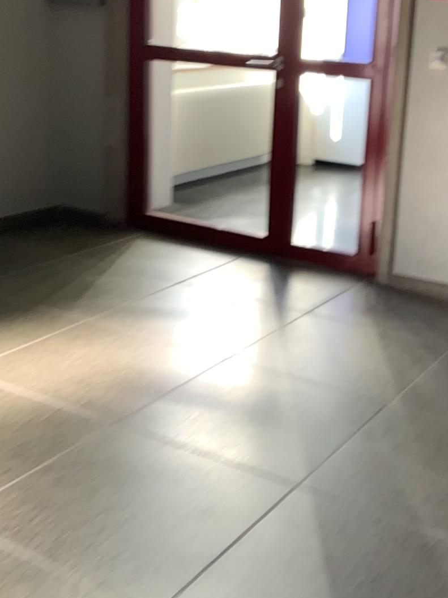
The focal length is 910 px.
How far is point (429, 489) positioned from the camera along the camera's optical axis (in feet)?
8.96

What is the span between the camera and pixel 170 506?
2.61 m

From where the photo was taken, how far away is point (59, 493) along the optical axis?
267 centimetres

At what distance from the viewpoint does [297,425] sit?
3.11 metres

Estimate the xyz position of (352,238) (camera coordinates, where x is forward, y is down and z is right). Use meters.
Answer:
(4.84, -0.32, 0.69)

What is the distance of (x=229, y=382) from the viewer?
11.2 feet

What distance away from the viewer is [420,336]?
395cm

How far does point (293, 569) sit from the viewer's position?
7.70 feet

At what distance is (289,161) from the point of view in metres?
4.79

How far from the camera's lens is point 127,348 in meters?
3.71

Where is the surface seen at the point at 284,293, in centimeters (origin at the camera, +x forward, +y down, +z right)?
(444, -3, 30)

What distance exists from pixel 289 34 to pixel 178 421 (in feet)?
7.76

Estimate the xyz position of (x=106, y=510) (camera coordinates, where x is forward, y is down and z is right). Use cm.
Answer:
(259, 58, -32)
